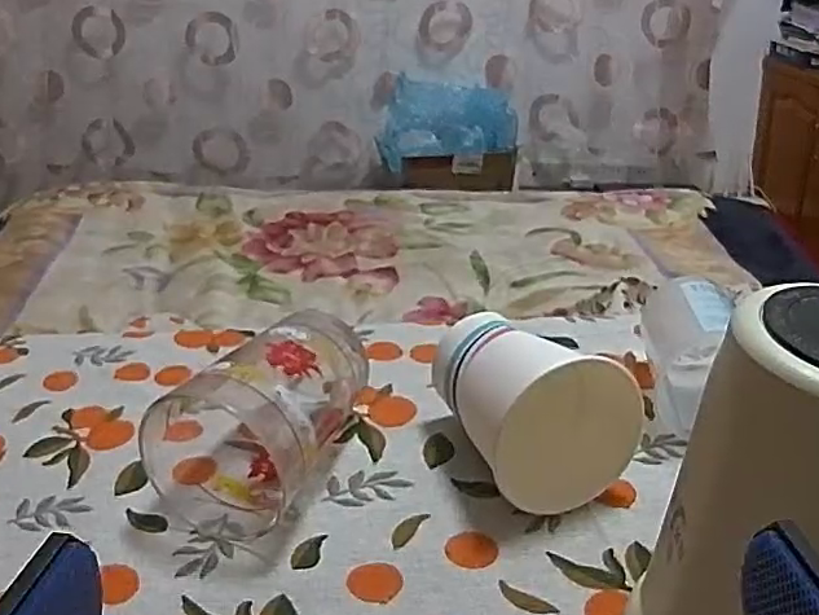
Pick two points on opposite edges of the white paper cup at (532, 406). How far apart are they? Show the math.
Actual size ≈ 6.3 cm
Endpoints: (473, 443), (609, 359)
Size in the image = √((609 - 473)² + (443 - 359)²) = 160 px
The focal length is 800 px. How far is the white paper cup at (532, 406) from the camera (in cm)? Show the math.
Depth = focal length × actual size / size in the image = 800 × 6.3 / 160 = 31.5 cm
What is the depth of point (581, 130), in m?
2.231
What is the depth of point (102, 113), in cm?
207.2
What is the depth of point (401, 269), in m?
1.235
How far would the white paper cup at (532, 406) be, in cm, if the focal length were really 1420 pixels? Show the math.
Depth = focal length × actual size / size in the image = 1420 × 6.3 / 160 = 55.9 cm
